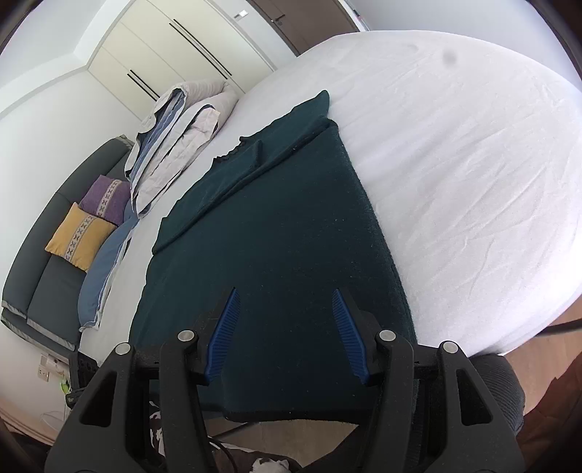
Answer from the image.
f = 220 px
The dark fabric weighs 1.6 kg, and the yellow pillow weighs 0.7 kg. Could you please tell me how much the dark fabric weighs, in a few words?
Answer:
It weighs 1.6 kg
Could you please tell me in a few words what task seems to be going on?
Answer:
Arranging or folding dark fabric
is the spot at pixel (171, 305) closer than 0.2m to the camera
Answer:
No
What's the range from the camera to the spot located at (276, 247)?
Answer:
~0.212m
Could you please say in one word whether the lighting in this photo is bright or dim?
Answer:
Bright
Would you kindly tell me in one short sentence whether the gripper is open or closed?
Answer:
The gripper is open.
